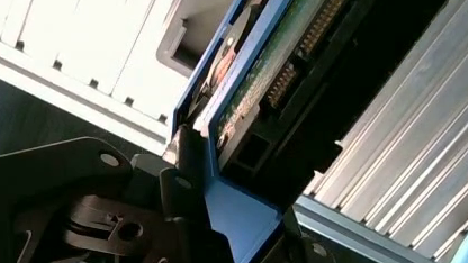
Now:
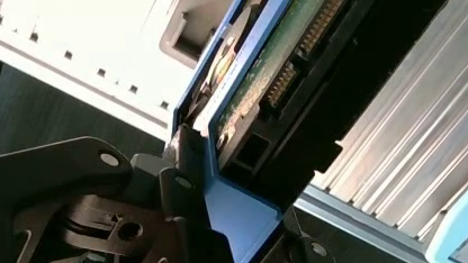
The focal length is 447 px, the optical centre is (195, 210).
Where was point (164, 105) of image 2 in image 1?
[162, 118]
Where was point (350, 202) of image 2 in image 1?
[362, 222]
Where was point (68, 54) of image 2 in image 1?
[57, 64]
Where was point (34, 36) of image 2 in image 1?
[20, 44]
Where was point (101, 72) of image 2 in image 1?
[94, 83]
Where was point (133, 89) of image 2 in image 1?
[128, 101]
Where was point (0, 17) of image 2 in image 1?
out of view
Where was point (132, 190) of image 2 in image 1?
on the gripper
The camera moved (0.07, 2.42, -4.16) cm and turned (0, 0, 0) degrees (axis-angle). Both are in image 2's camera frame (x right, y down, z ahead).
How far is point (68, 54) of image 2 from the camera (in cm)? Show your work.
In image 1: (57, 64)
Lens distortion: small
Without the rotation = (57, 64) rotated by (0, 0, 0) degrees = (57, 64)
Shift in x = 57 − 68 = -11 px
Pixels from centre = 57 − 195 = -138 px
Depth = (focal length × move right − pixels from centre × move ahead) ÷ shift = (447 × 0.07 − (-138) × (-4.16)) ÷ (-11) = (31.29 − 574.08) ÷ (-11) = -542.79 ÷ (-11) = 49.3 cm
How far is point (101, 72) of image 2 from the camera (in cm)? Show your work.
In image 1: (94, 83)
Lens distortion: small
Without the rotation = (94, 83) rotated by (0, 0, 0) degrees = (94, 83)
Shift in y = 83 − 72 = 11 px
Pixels from centre = 83 − 210 = -127 px
Depth = (focal length × move down − pixels from centre × move ahead) ÷ shift = (447 × 2.42 − (-127) × (-4.16)) ÷ 11 = (1081.74 − 528.32) ÷ 11 = 553.42 ÷ 11 = 50.3 cm
